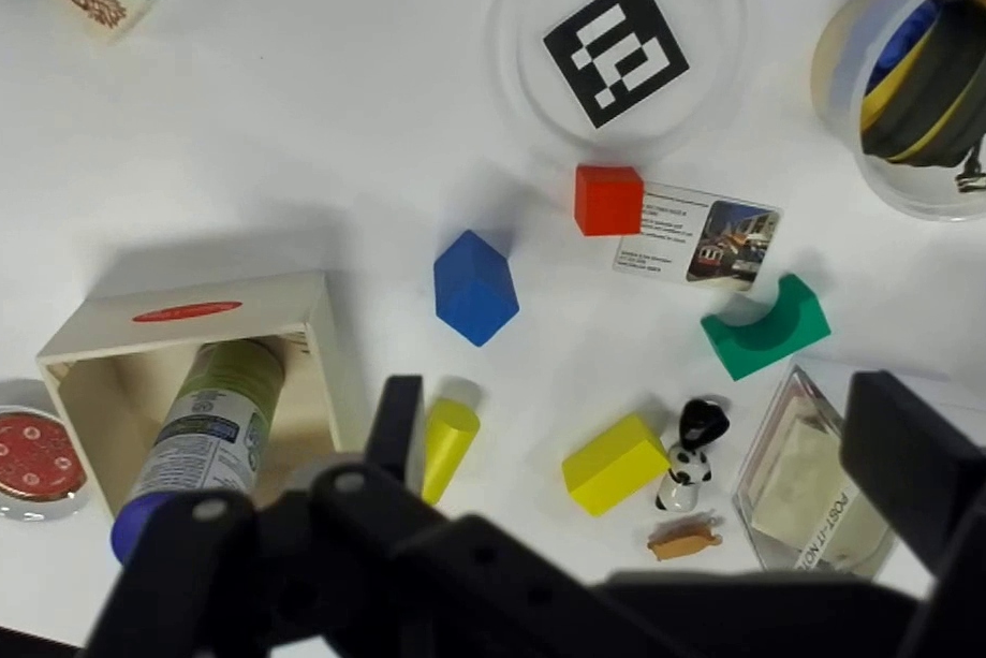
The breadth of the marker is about 0.057 m.
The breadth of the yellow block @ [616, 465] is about 0.041 m.
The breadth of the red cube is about 0.035 m.
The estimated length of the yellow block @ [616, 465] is 0.065 m.
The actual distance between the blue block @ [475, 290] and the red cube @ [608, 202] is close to 0.082 m.
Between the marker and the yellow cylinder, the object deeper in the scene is the yellow cylinder.
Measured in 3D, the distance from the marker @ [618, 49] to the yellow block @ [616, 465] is 0.242 m.
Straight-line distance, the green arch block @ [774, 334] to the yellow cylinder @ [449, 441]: 0.199 m.
